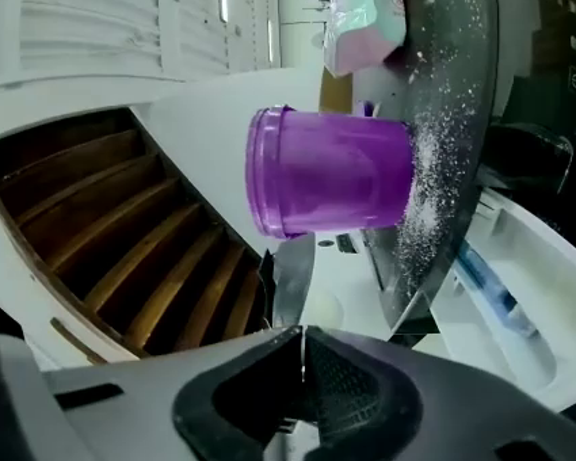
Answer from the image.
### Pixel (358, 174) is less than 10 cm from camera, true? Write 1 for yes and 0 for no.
0

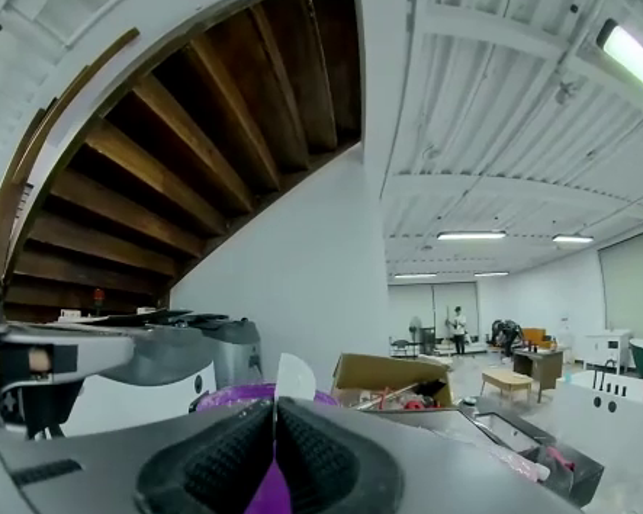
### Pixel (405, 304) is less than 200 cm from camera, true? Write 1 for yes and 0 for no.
0

